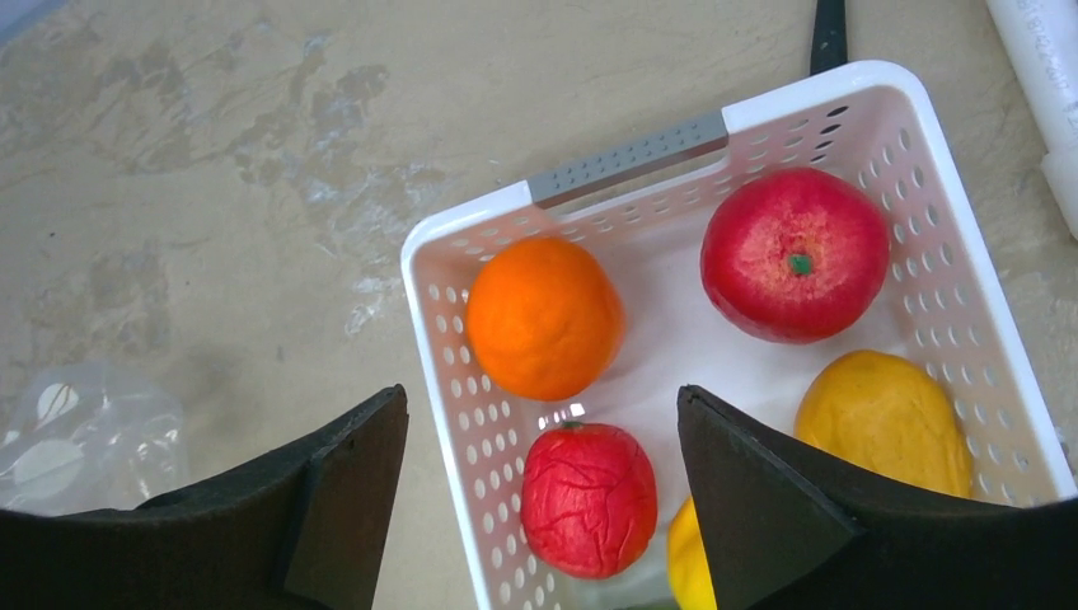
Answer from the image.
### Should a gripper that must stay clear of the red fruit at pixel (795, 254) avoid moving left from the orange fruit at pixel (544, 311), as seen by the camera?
no

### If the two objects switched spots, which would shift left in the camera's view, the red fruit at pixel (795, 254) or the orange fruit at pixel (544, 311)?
the red fruit

